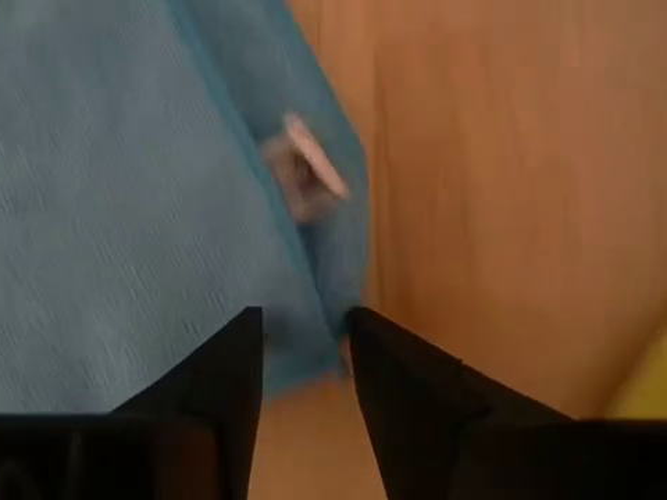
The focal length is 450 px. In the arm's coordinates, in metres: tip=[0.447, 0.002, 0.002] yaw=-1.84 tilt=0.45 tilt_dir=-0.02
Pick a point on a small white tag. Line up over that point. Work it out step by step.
Small white tag: pixel (305, 159)
Where the gripper would land: (316, 331)
Offset right in the image ≈ -0.002 m
Offset up in the image ≈ 0.043 m
Image right, in the arm's axes = (cos(yaw), sin(yaw)) = (cos(-1.84), sin(-1.84)) = (-0.266, -0.964)
Image up, in the arm's axes = (-sin(yaw), cos(yaw)) = (0.964, -0.266)
Move = offset right × image right + offset up × image up = -0.002 × (-0.266, -0.964) + 0.043 × (0.964, -0.266) = (0.042, -0.010) m
New position = tip + move = (0.447, 0.002) + (0.042, -0.010) = (0.489, -0.008) m
Distance to move = √(0.042² + (-0.010)²) = 0.043 m
Already lined up (within 0.02 m)? 0.043 ≥ 0.02, so no
